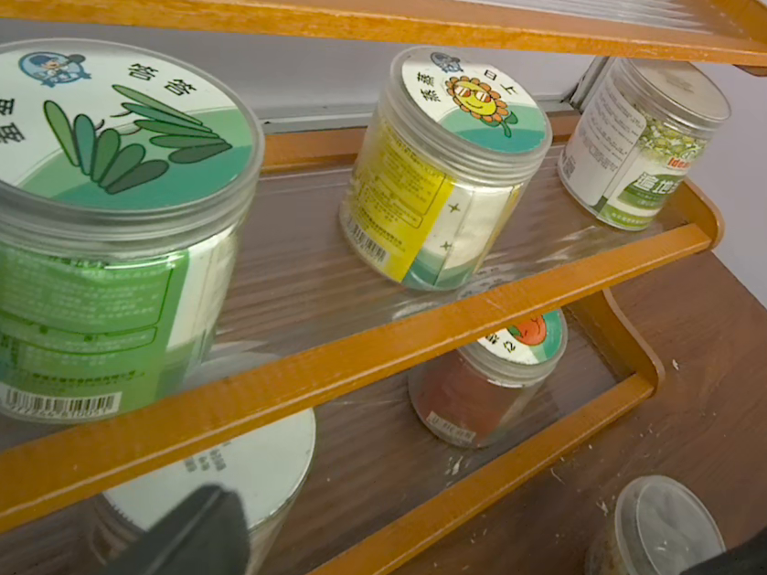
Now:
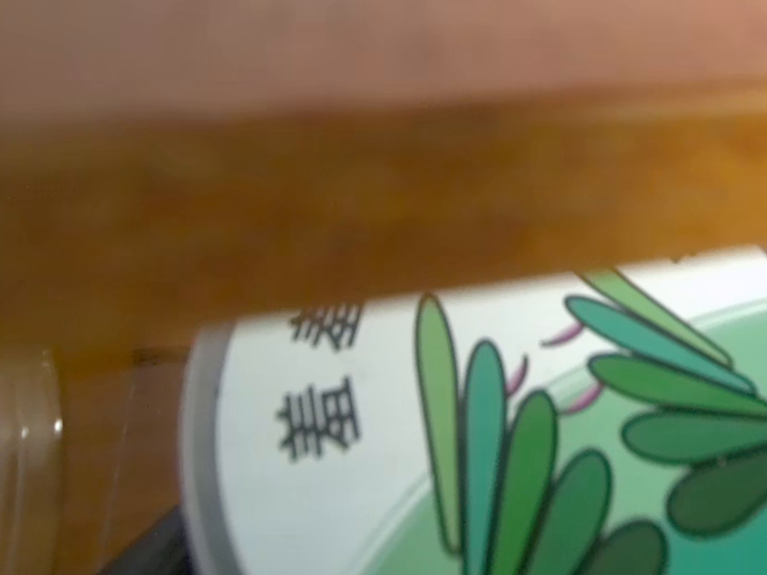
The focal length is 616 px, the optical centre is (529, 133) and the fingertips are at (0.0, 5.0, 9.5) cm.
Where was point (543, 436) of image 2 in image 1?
[113, 139]
